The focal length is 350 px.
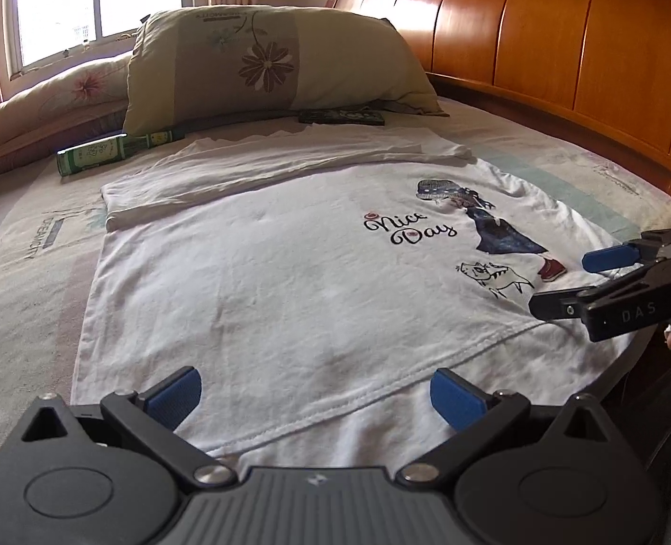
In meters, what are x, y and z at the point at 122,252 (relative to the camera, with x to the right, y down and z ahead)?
(-0.183, -0.019, 0.266)

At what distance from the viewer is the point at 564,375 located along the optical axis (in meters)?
0.170

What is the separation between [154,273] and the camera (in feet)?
0.793

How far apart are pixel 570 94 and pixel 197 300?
876 mm

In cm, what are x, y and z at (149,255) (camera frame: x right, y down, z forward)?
(-15.1, -1.5, 26.1)

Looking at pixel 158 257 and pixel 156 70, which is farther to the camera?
pixel 156 70

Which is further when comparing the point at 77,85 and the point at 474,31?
the point at 474,31

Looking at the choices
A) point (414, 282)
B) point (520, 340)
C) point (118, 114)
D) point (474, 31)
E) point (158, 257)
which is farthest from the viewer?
point (474, 31)

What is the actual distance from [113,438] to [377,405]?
11.9 centimetres

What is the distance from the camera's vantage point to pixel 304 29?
0.612 metres

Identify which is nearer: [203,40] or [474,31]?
[203,40]

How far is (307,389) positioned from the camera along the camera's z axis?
168 mm

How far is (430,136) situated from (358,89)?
0.236 m

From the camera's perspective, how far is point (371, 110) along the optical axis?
0.717 metres

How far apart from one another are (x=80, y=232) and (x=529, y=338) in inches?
16.65

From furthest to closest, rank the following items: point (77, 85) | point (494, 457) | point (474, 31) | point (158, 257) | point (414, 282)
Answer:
1. point (474, 31)
2. point (77, 85)
3. point (158, 257)
4. point (414, 282)
5. point (494, 457)

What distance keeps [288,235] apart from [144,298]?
0.123 m

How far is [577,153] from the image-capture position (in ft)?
1.801

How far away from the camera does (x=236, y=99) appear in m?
0.601

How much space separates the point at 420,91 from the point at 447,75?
1.229 feet

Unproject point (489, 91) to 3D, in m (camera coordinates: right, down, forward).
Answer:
(0.428, -0.501, 0.813)

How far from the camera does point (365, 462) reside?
0.138 meters

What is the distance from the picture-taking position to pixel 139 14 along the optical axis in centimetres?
172.6
